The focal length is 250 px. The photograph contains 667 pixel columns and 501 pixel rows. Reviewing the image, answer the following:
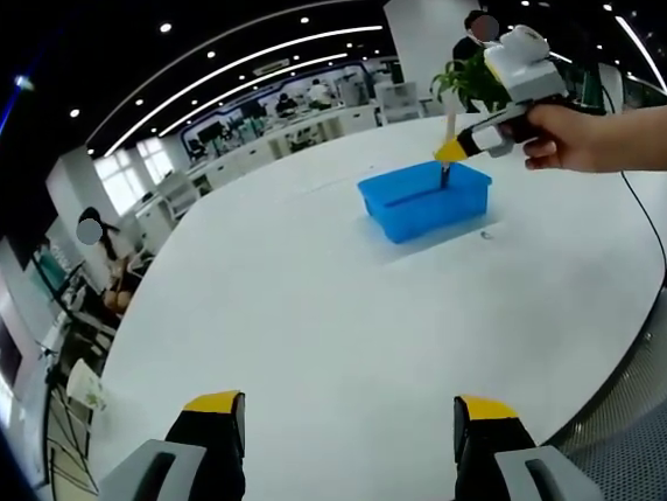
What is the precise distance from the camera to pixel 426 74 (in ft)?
8.132

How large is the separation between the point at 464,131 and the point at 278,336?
0.301 m

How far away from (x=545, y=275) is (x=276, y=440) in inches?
12.07

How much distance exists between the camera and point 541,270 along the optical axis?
0.196 meters

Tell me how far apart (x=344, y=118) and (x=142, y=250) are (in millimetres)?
2366

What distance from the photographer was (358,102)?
112.03 inches

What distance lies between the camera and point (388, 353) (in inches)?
7.52

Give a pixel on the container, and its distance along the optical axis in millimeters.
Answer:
(423,199), 274 millimeters

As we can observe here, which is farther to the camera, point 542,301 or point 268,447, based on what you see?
point 542,301

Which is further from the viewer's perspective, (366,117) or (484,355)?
(366,117)

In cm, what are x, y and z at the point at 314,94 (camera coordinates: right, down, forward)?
(-48.2, -346.0, 463.3)

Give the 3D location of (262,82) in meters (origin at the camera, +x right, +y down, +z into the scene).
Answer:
(-1.635, -3.804, 4.436)

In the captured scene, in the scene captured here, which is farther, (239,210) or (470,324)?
(239,210)

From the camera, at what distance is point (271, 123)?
15.749 feet

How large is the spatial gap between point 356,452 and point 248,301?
0.227 meters

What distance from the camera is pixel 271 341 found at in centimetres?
24.0

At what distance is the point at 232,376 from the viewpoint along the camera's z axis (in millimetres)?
216

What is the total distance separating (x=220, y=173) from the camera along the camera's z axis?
245.2cm
